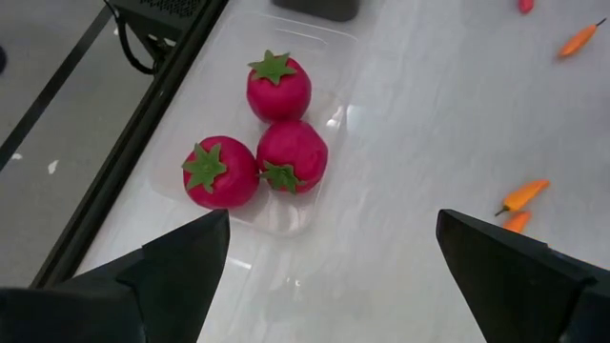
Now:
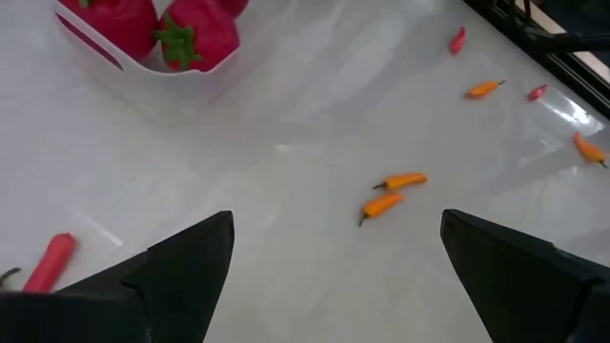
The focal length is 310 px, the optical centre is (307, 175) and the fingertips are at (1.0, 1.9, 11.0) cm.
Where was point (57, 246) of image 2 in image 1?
out of view
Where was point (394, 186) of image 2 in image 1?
[516, 207]
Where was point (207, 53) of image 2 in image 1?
[308, 177]
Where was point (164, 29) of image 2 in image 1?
[266, 170]
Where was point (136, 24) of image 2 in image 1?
[245, 179]
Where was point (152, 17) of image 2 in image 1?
[251, 164]
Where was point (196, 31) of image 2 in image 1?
[295, 165]
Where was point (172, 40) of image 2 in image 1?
[275, 176]
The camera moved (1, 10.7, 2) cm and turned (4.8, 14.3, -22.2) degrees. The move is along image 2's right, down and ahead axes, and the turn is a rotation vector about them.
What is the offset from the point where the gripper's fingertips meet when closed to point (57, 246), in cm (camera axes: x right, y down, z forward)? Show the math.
Same point in image 1: out of view, so can't triangulate
Depth: about 20.1 cm
Right of the camera: about -16.4 cm
Down from the camera: about 4.7 cm
Offset = (right, down, depth) - fingertips = (-16.4, 4.7, 20.1) - (1.0, 1.9, 11.0) = (-17.4, 2.8, 9.1) cm
Between the fingers? no
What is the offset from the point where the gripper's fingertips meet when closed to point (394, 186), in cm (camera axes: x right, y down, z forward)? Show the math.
Same point in image 1: (516, 207)
Lens distortion: small
Without the rotation = (516, 207) rotated by (-4.8, -14.3, 22.2) degrees = (394, 284)
Parallax in y = 284 - 186 = 98 px
Pixels from centre = 284 - 175 = 109 px
Depth = (focal length * move down - pixels from centre * move ahead) / parallax = (310 * 10.7 - 109 * 2) / 98 = (3317 - 218) / 98 = 3099 / 98 = 31.6 cm
Right of the camera = (x - centre x) * depth / focal length = (394 - 307) * 31.6 / 310 = 8.9 cm
Down from the camera = (y - centre y) * depth / focal length = (186 - 175) * 31.6 / 310 = 1.1 cm
Offset = (right, down, depth) - fingertips = (8.9, 1.1, 31.6) - (1.0, 1.9, 11.0) = (7.9, -0.8, 20.6) cm
Between the fingers? no
